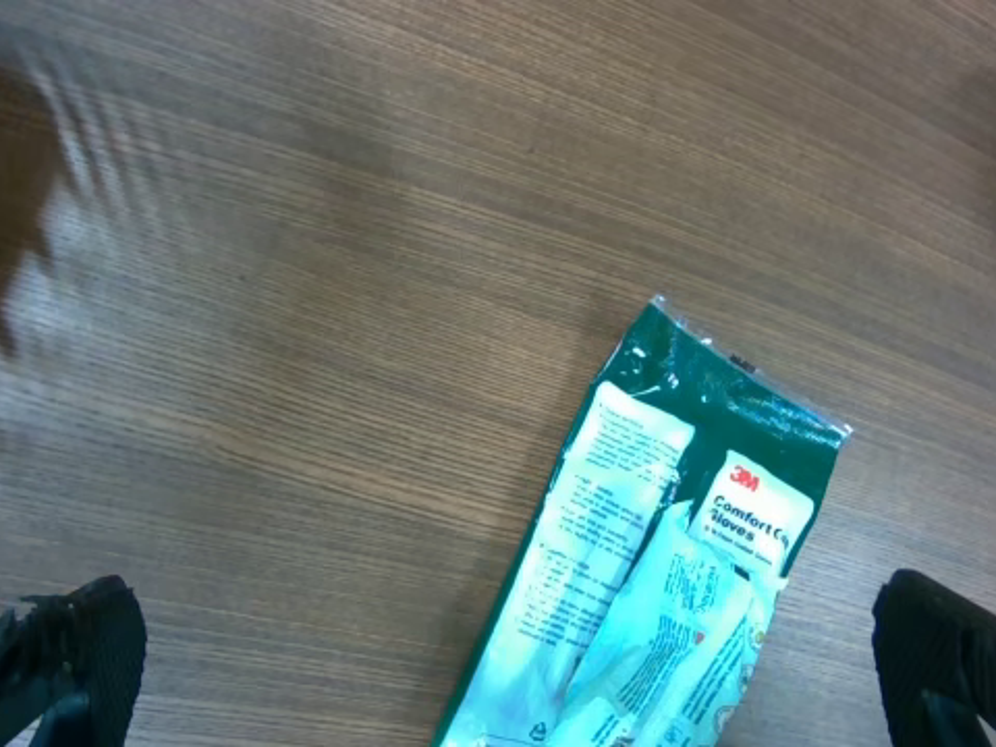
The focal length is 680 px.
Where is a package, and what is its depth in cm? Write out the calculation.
Location: (681, 501)
Endpoints: (535, 515), (768, 619)
Apparent size = √((768 − 535)² + (619 − 515)²) = 255 px
Actual size ≈ 11.7 cm
Distance from the camera = focal length × actual size ÷ apparent size = 680 × 11.7 ÷ 255 = 31.2 cm
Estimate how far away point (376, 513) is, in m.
0.29
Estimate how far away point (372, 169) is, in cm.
29.4
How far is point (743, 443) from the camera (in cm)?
32.4
